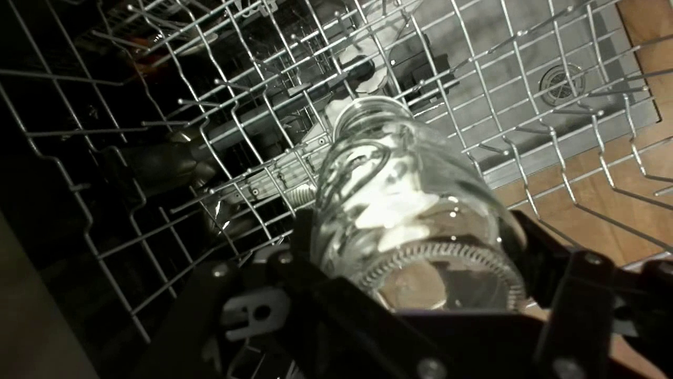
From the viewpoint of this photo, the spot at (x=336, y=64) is 39.6 cm away.
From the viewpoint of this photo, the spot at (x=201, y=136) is 43.4 cm away.
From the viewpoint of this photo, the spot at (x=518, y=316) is 9.7 cm away.
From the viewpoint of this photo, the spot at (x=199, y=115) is 45.4 cm away.
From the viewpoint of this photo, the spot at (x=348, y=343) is 8.2 cm away.
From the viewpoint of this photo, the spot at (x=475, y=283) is 12.7 cm away.
